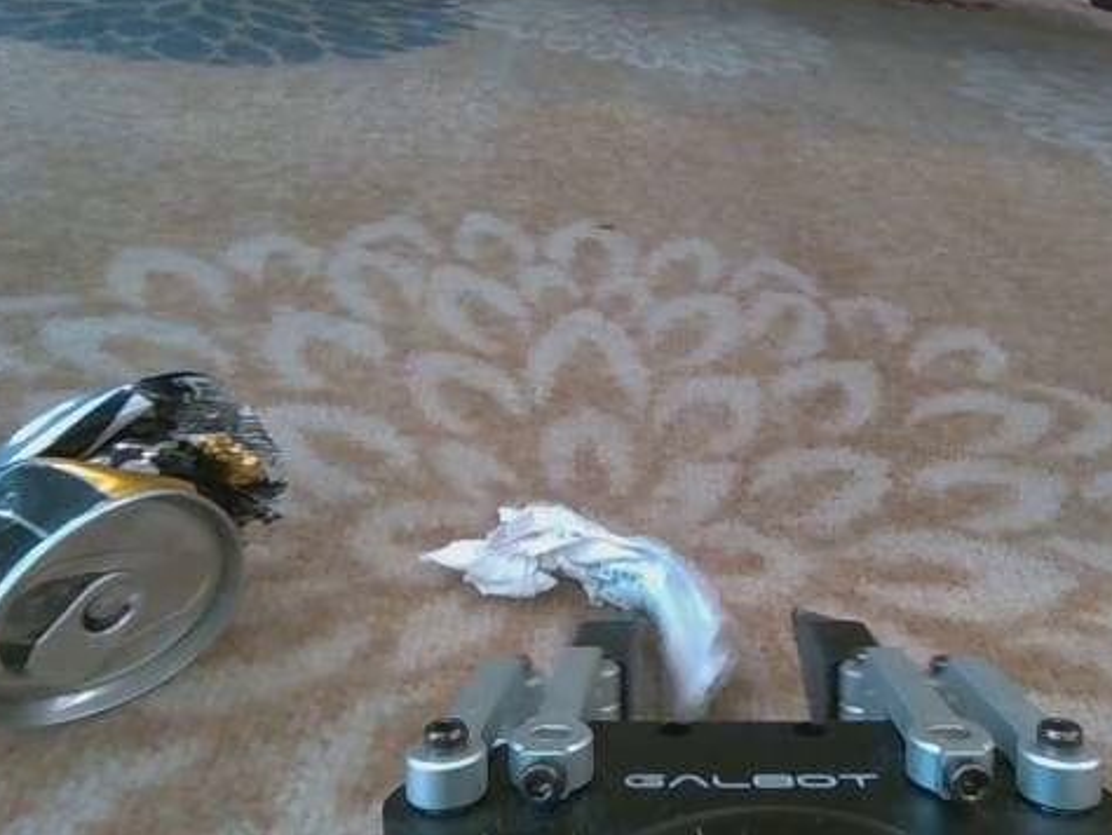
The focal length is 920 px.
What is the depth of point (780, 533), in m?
0.269
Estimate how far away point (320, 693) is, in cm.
20.2
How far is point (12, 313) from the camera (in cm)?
30.1
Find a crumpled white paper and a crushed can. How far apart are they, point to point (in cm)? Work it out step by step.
Crumpled white paper: at (580, 566), depth ≈ 23.5 cm
Crushed can: at (87, 566), depth ≈ 16.6 cm
Difference in the image plane ≈ 8.4 cm
Depth difference = 23.5 - 16.6 = 6.9 cm
Straight-line distance = √(difference in the image plane² + depth difference²) = √(8.4² + 6.9²) = 10.9 cm
